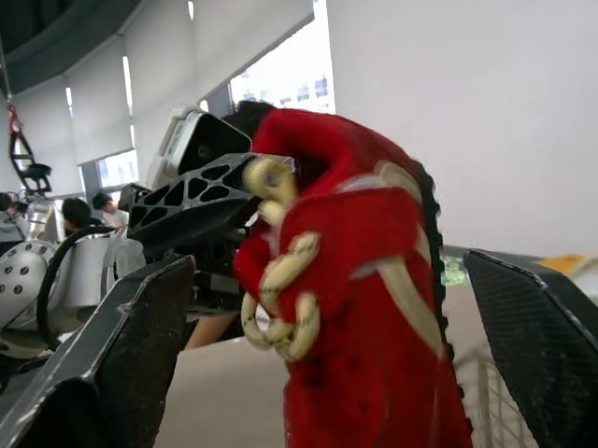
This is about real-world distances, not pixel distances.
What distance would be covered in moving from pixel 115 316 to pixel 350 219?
0.203 feet

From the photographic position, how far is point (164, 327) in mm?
79

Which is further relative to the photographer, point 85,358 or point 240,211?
point 240,211

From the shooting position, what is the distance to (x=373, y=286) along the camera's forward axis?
0.10 m

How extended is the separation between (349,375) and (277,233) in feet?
0.15

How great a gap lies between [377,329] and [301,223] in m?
0.04

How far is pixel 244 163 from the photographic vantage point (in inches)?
4.81

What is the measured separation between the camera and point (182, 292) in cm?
9.1

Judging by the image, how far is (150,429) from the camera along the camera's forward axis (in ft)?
0.23

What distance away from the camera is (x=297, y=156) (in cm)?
12.6

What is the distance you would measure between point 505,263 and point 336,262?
4.1cm

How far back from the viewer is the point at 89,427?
57 millimetres

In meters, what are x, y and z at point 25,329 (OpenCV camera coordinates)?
(-0.173, 0.065, 0.228)

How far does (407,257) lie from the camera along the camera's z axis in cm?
10.1

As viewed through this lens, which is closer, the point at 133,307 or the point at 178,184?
the point at 133,307

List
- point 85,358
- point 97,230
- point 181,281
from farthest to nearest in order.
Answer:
point 97,230 → point 181,281 → point 85,358

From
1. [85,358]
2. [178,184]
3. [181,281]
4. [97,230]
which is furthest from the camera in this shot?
[97,230]

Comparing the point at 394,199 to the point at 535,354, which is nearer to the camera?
the point at 535,354

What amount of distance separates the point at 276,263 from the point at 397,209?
3.8 centimetres

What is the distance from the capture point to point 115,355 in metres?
0.06

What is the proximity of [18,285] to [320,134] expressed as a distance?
22.5cm

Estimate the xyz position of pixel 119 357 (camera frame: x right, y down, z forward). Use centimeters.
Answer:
(-3.1, 2.2, 6.1)

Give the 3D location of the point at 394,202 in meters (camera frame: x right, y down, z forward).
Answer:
(0.027, -0.007, 0.102)
